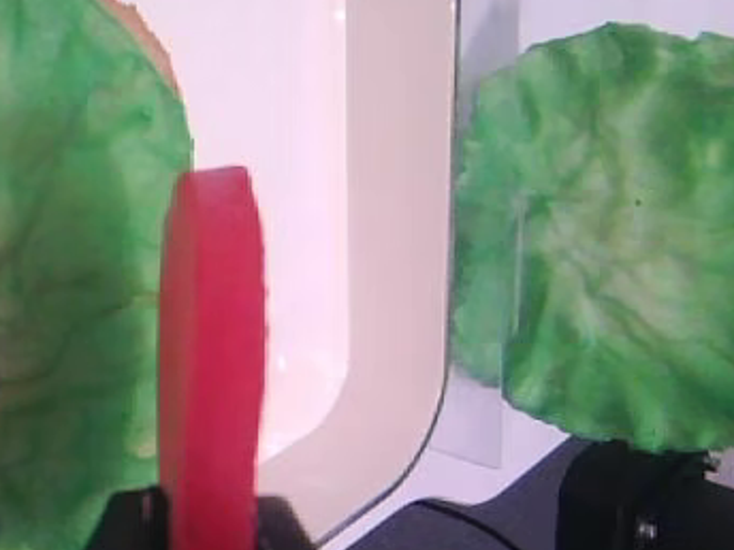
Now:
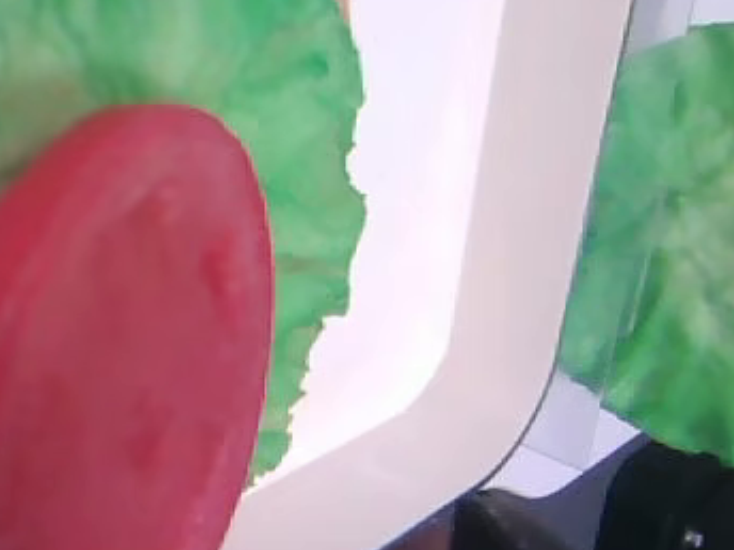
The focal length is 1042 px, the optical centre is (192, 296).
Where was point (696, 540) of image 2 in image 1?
[650, 531]
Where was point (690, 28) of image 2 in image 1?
[530, 47]
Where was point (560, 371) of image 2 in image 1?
[462, 379]
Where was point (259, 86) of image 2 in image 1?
[88, 142]
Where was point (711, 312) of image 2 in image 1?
[594, 306]
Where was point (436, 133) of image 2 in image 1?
[301, 168]
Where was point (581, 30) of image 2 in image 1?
[416, 61]
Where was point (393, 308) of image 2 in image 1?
[287, 332]
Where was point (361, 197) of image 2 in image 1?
hidden
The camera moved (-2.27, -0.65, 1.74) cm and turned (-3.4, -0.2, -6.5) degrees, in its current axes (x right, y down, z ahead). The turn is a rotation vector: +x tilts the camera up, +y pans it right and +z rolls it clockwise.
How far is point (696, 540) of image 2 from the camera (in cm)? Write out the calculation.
In image 1: (650, 531)
Lens distortion: small
Corrected for the turn = (650, 531) rotated by (3.4, 0.2, 6.5) degrees = (623, 517)
Shift in x = 623 − 696 = -73 px
Pixels from centre = 623 − 192 = 431 px
Depth = (focal length × move right − pixels from centre × move ahead) ÷ shift = (1042 × (-2.27) − 431 × 1.74) ÷ (-73) = (-2365.34 − 749.94) ÷ (-73) = -3115.28 ÷ (-73) = 42.7 cm
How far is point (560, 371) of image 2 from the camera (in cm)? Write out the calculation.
In image 1: (462, 379)
Lens distortion: small
Corrected for the turn = (462, 379) rotated by (3.4, 0.2, 6.5) degrees = (457, 347)
Shift in x = 457 − 560 = -103 px
Pixels from centre = 457 − 192 = 265 px
Depth = (focal length × move right − pixels from centre × move ahead) ÷ shift = (1042 × (-2.27) − 265 × 1.74) ÷ (-103) = (-2365.34 − 461.1) ÷ (-103) = -2826.44 ÷ (-103) = 27.4 cm
